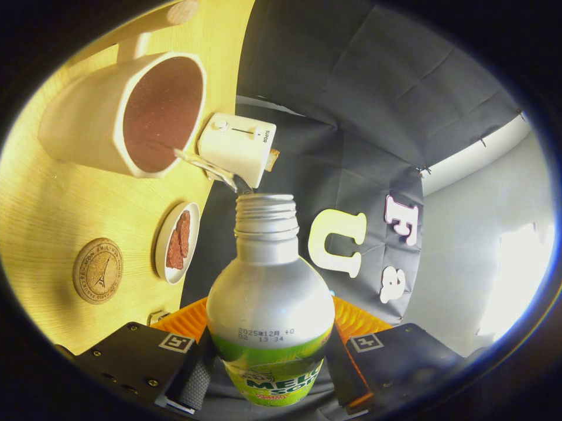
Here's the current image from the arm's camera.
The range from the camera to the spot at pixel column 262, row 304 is 6.9 centimeters.
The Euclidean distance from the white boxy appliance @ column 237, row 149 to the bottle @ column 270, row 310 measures 35.0 centimeters.
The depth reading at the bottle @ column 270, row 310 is 6.8 centimeters.
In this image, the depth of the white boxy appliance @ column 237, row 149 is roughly 35.4 centimeters.
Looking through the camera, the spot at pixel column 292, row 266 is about 8.4 centimeters away.
